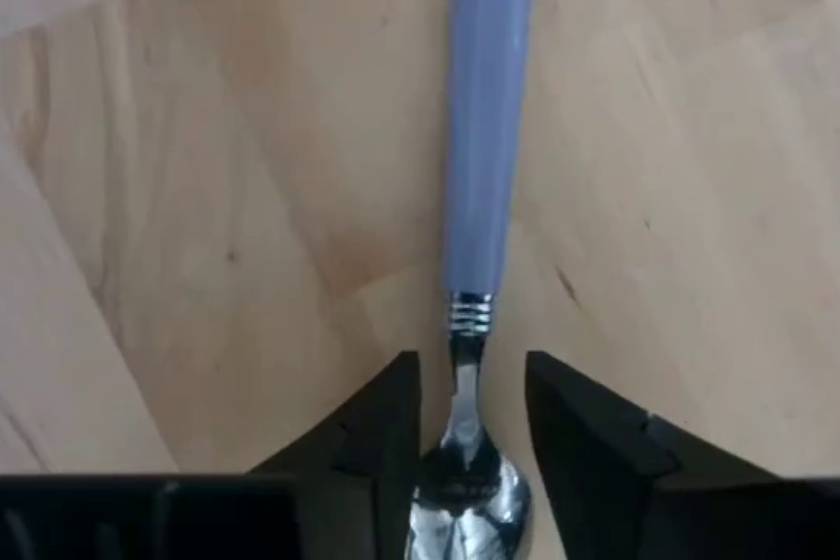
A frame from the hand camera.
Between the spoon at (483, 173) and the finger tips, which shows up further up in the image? the spoon at (483, 173)
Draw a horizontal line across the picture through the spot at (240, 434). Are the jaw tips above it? yes
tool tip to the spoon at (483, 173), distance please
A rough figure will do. roughly 4 cm
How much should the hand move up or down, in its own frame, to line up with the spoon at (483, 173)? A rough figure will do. up 4 cm
